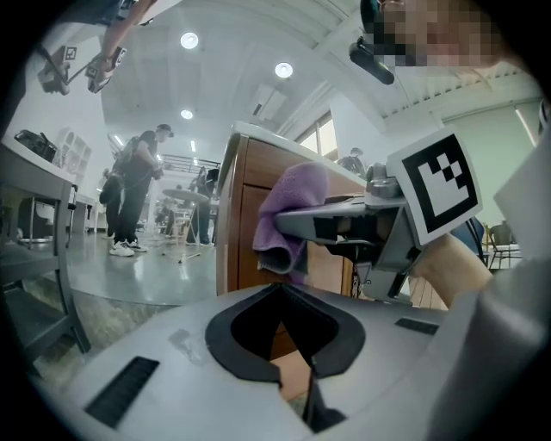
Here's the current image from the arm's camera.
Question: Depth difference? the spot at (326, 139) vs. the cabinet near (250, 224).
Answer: 3.478 m

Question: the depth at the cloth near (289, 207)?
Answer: 0.140 m

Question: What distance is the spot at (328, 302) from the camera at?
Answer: 0.068 m

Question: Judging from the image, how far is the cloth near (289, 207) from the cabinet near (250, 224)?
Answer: 0.057 m

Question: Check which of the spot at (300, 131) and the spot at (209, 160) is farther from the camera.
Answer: the spot at (209, 160)

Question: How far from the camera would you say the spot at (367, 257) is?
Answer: 0.119 m

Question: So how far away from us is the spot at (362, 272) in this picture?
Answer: 0.121 m

